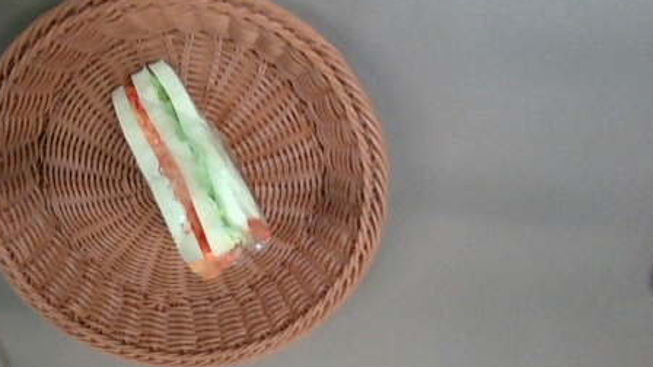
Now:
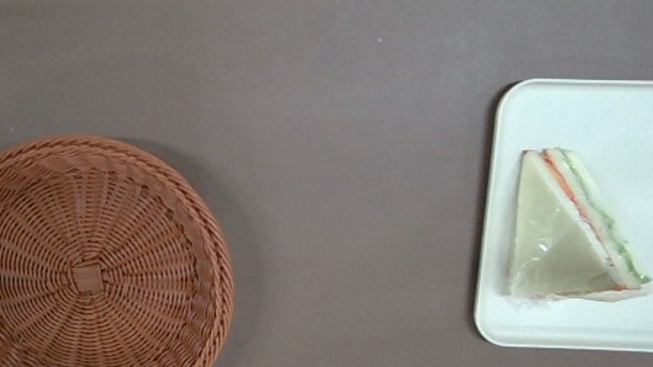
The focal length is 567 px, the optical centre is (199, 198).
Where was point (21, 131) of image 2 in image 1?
out of view
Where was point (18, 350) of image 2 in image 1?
[76, 260]
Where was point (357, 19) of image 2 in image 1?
out of view
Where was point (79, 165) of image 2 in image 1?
[184, 25]
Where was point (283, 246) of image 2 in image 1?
[442, 163]
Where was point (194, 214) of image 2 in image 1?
[350, 113]
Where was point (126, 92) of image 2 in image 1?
out of view
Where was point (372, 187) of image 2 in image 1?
[586, 95]
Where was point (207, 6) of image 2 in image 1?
out of view
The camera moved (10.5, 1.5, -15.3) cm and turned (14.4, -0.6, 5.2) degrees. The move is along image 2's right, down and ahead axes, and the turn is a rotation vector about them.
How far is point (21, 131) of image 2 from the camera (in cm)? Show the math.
Match in image 1: out of view, so can't triangulate
Depth by eye ~ 57.0 cm
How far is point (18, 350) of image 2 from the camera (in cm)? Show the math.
Match in image 1: (76, 260)
Lens distortion: small
Corrected for the turn = (76, 260) rotated by (-14.4, 0.6, -5.2) degrees = (88, 423)
Disparity in y = 423 - 350 = 73 px
Pixels from centre = 423 - 198 = 225 px
Depth = (focal length * move down - pixels from centre * move ahead) / disparity = (567 * 1.5 - 225 * (-15.3)) / 73 = (850.5 - (-3442.5)) / 73 = 4293 / 73 = 58.8 cm
